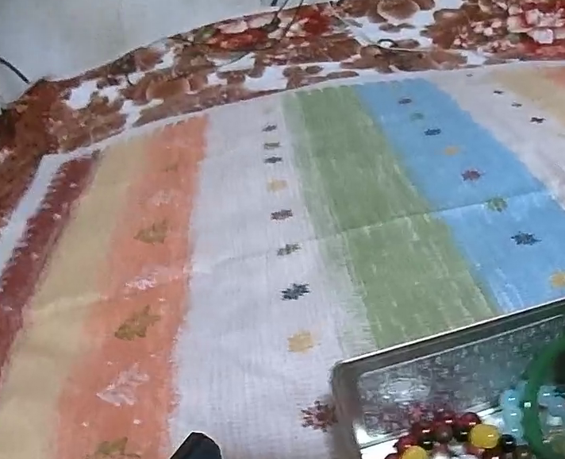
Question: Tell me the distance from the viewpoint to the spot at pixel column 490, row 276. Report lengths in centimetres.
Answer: I'd estimate 33.4 cm.

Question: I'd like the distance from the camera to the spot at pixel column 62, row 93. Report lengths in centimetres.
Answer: Depth: 101.6 cm.

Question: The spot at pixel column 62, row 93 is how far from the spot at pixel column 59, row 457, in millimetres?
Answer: I'd say 945 mm.

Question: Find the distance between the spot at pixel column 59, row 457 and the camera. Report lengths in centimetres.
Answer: It's 27.3 cm away.

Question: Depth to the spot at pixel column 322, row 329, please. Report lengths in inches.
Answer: Looks like 12.8 in.

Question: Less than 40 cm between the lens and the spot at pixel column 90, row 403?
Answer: Yep

